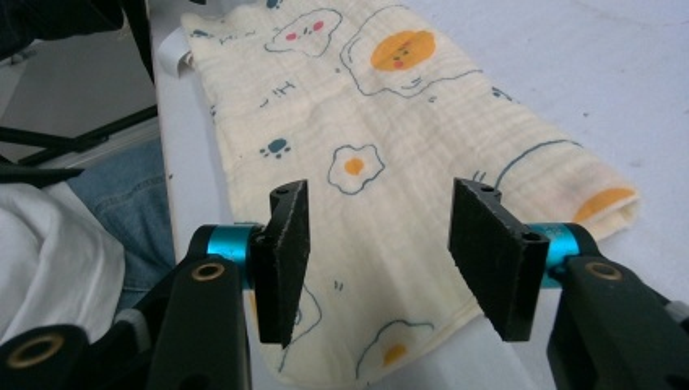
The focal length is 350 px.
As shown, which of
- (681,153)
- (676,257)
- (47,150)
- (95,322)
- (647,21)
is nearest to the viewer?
(676,257)

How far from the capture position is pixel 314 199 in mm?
166

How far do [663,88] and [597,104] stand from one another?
0.028 m

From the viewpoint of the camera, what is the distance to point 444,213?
5.73 inches

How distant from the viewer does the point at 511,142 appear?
0.466 feet

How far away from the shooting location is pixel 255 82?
0.771 ft

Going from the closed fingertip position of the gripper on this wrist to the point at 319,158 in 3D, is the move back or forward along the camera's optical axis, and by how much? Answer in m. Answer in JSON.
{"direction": "forward", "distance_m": 0.069}

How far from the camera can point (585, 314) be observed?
0.187ft

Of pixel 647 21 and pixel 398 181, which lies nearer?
pixel 398 181

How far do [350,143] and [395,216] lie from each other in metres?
0.051

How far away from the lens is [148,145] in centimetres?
35.7

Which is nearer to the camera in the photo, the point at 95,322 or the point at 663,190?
the point at 663,190

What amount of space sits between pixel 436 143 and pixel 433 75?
37 millimetres

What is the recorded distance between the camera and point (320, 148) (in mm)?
185

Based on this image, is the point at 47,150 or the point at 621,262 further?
the point at 47,150

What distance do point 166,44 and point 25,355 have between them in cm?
28.5

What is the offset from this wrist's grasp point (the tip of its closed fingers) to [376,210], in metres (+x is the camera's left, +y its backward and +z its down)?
(-0.005, -0.042, 0.000)

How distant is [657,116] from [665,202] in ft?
0.150

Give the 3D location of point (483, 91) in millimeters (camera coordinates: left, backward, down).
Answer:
(-64, -162, -47)

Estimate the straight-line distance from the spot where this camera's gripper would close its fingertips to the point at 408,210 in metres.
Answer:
0.043

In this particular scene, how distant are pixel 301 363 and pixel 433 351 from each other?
0.046 m

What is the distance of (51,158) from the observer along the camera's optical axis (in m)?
1.337

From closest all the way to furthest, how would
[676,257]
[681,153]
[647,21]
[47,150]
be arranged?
1. [676,257]
2. [681,153]
3. [647,21]
4. [47,150]

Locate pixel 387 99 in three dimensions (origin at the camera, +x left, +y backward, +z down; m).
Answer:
(-0.023, -0.187, -0.050)

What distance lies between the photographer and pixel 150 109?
1366 mm

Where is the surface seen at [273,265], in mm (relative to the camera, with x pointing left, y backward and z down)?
(14, -70, 14)

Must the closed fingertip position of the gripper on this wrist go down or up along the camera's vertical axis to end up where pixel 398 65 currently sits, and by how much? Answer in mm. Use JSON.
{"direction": "up", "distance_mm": 75}
